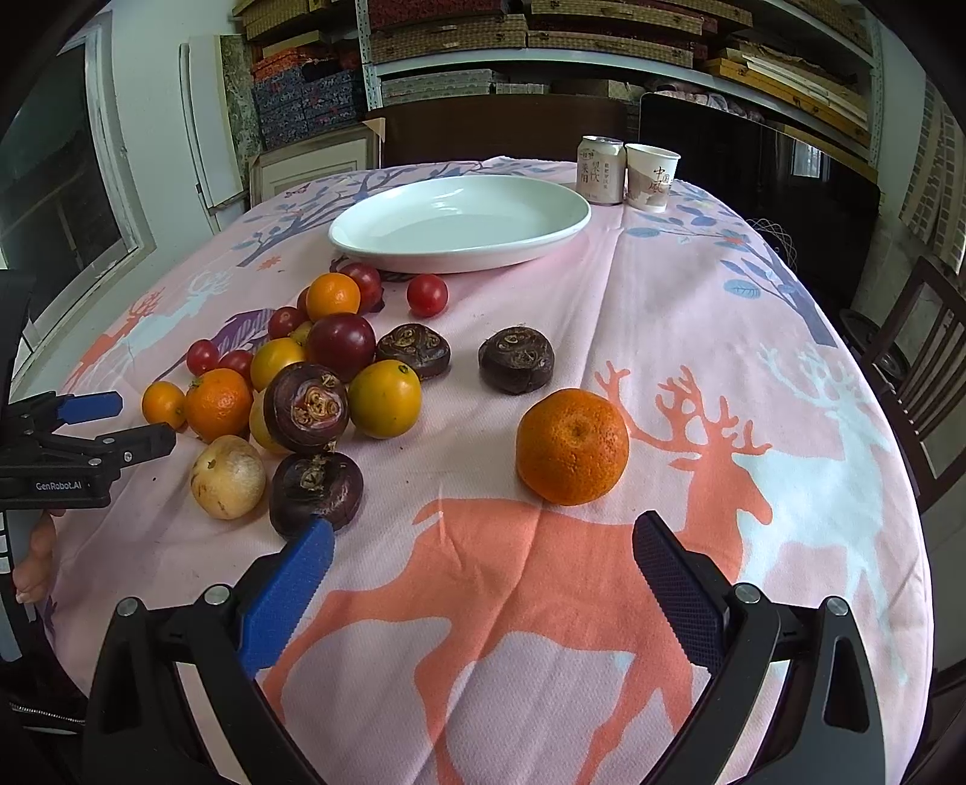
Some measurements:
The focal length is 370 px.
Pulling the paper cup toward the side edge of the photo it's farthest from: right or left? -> Left
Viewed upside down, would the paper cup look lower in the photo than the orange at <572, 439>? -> Yes
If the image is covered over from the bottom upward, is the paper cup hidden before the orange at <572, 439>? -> No
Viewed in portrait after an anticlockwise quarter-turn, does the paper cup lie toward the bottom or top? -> Top
